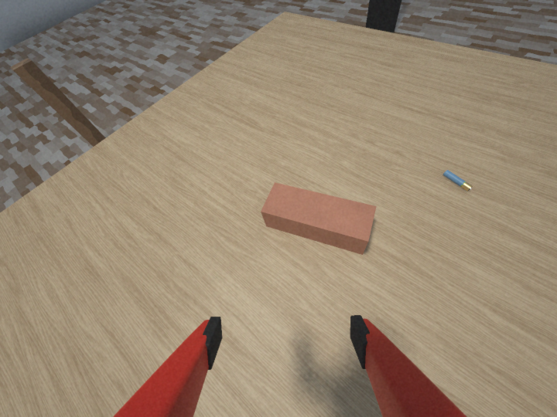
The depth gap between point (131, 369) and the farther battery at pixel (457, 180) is 7.1 centimeters.
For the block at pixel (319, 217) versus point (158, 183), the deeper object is point (158, 183).
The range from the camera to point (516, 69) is 52.3 centimeters.
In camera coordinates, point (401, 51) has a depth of 61.4 centimeters.
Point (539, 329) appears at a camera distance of 28.8 centimeters.
